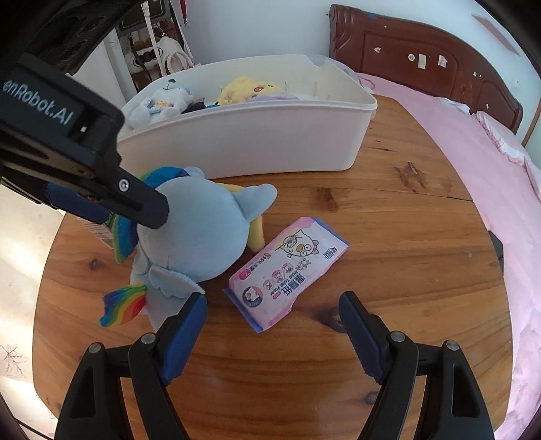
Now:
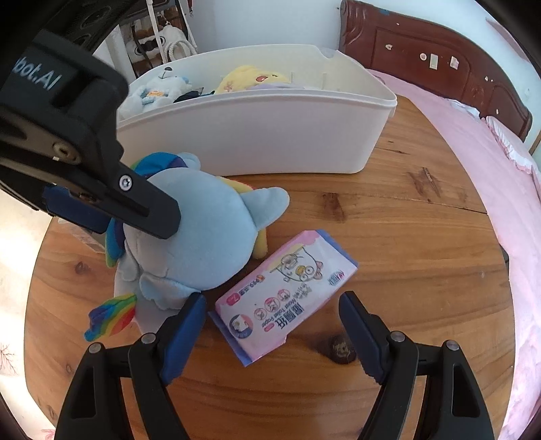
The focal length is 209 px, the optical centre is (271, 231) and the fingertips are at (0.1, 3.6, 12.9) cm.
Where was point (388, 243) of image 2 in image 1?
[376, 227]
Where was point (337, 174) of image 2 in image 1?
[328, 171]
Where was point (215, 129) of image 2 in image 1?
[219, 137]
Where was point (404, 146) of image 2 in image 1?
[390, 144]
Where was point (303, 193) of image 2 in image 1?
[298, 189]
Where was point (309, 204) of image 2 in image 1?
[305, 198]
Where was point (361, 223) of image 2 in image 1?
[351, 212]
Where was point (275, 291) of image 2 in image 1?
[280, 265]
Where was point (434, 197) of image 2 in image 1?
[419, 188]
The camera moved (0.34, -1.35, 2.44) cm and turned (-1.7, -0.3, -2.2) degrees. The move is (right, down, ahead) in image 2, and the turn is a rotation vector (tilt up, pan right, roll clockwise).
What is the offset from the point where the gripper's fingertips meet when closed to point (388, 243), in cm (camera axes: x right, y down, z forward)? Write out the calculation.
Match in image 1: (376, 227)
Lens distortion: too large to triangulate
Depth ≈ 14.5 cm
Right of the camera ≈ 9.1 cm
Down from the camera ≈ 0.9 cm
Offset = (right, down, depth) - fingertips = (9.1, 0.9, 14.5) - (0.1, 3.6, 12.9) = (9.0, -2.7, 1.6) cm
If I closed now, would that point be between the fingertips? no
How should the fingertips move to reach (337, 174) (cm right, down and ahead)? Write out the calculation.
Match in image 1: (328, 171)
Lens distortion: small
Corrected for the turn = (328, 171) rotated by (1.7, 0.3, 2.2) degrees = (332, 166)
Shift in y = 166 - 174 = -8 px, too small to triangulate
Depth ≈ 18.1 cm
Right of the camera ≈ 6.1 cm
Down from the camera ≈ -5.3 cm
Offset = (right, down, depth) - fingertips = (6.1, -5.3, 18.1) - (0.1, 3.6, 12.9) = (6.0, -8.9, 5.2) cm
If I closed now, would that point be between the fingertips? no
